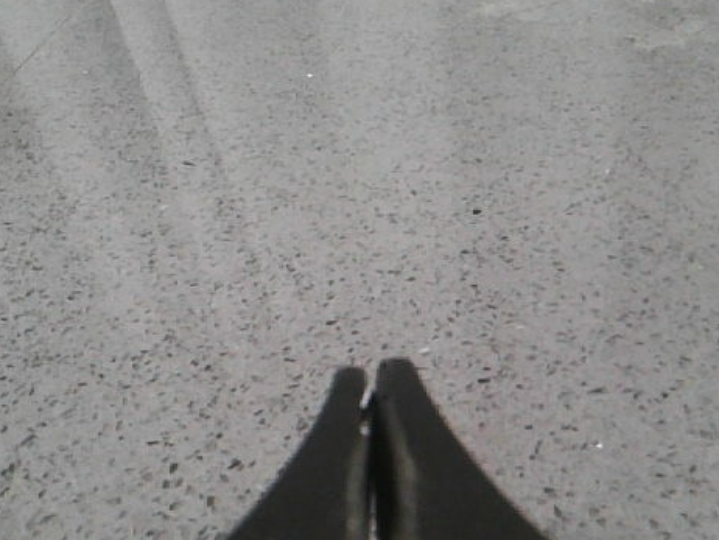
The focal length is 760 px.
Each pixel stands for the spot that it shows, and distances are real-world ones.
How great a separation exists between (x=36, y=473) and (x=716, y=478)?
16.0cm

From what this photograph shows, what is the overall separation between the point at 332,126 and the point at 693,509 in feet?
0.724

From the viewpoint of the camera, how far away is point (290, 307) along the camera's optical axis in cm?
23.7

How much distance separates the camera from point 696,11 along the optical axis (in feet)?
1.322

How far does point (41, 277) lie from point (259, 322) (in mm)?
86

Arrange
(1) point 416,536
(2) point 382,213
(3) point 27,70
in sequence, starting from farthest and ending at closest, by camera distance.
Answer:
(3) point 27,70, (2) point 382,213, (1) point 416,536

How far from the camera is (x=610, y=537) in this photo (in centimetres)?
16.6

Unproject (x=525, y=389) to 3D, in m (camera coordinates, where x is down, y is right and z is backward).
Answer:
(0.031, 0.043, -0.201)

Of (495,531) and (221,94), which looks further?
(221,94)

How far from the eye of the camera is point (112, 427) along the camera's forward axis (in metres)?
0.205

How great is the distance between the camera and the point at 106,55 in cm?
44.3

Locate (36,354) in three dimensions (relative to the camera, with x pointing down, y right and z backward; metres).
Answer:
(0.025, -0.095, -0.232)

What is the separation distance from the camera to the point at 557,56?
37.5 centimetres

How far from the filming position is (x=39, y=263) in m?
0.272

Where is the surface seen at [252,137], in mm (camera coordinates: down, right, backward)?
(-58, -47, -336)

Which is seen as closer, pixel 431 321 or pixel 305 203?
pixel 431 321

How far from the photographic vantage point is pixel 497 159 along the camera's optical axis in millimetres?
298

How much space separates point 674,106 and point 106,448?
257 mm

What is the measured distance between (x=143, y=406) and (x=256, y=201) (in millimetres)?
104

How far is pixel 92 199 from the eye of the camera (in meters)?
0.305

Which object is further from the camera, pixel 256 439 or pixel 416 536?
pixel 256 439

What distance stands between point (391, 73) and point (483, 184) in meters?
0.120

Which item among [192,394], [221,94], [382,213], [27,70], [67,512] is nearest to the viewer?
[67,512]
